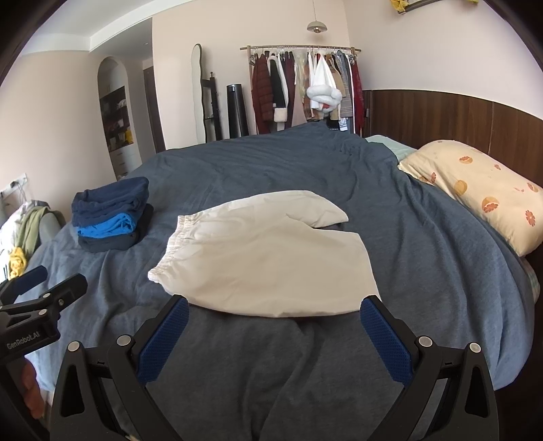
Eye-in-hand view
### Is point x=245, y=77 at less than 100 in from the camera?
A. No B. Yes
B. Yes

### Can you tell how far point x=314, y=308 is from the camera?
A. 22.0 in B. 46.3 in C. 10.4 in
C. 10.4 in

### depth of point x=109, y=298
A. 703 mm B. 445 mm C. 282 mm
C. 282 mm

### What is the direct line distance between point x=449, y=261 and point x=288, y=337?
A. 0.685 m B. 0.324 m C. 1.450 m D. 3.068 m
B. 0.324 m

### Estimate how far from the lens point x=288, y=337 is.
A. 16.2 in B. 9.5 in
B. 9.5 in

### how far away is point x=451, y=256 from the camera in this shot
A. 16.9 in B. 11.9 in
B. 11.9 in

